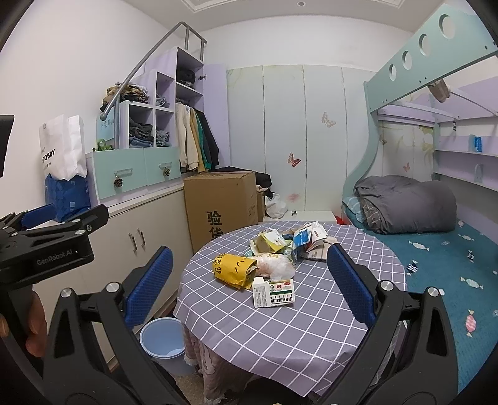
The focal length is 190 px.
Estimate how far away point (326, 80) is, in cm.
151.2
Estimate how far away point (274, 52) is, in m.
1.56
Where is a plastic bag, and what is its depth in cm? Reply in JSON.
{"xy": [277, 208], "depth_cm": 165.0}
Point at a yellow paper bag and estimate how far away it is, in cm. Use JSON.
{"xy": [236, 270], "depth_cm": 35.4}
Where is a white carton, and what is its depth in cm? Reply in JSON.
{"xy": [268, 294], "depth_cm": 30.8}
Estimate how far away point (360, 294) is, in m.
0.07
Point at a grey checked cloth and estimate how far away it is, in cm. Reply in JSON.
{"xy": [301, 345], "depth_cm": 20.8}
